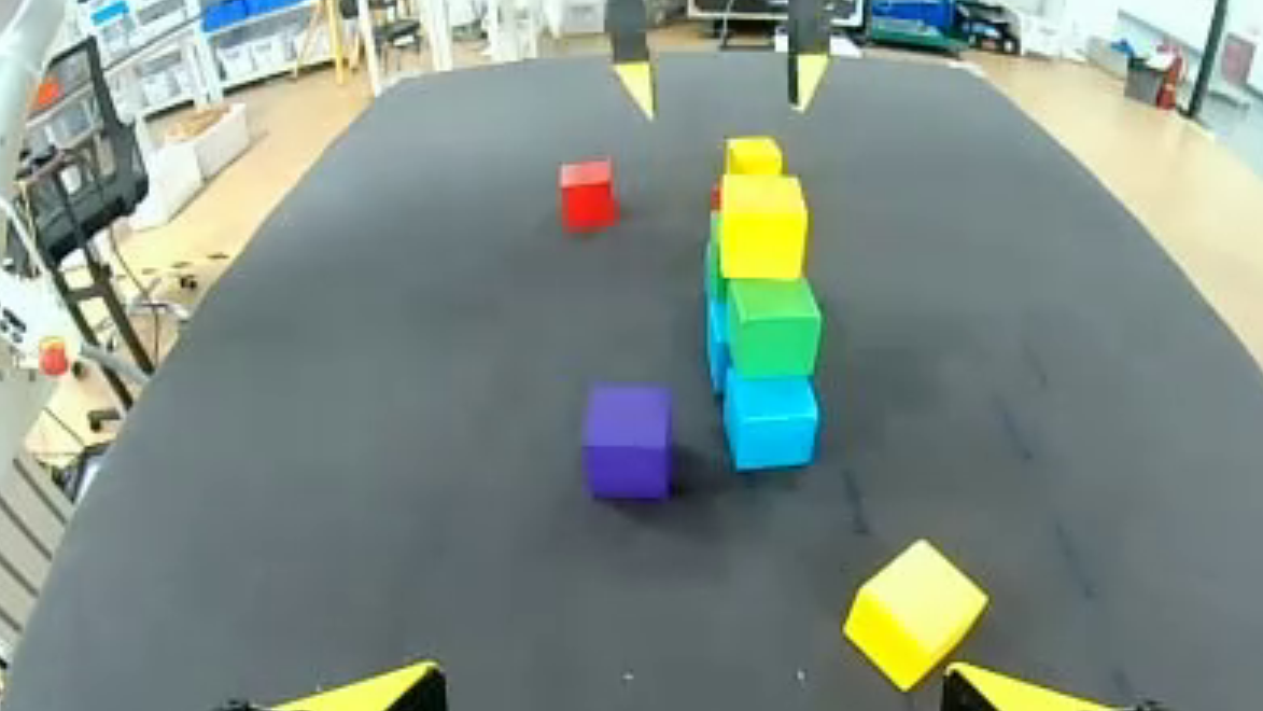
To hold on to the yellow cube seen at (x=909, y=618) with a single half-width crop, which side should I cut away, left or right?
=> left
If you guide a person sharing the camera's view toward the yellow cube seen at (x=909, y=618) by clock directions, with 12 straight ahead, is it closer to 3 o'clock or 9 o'clock?
=> 3 o'clock
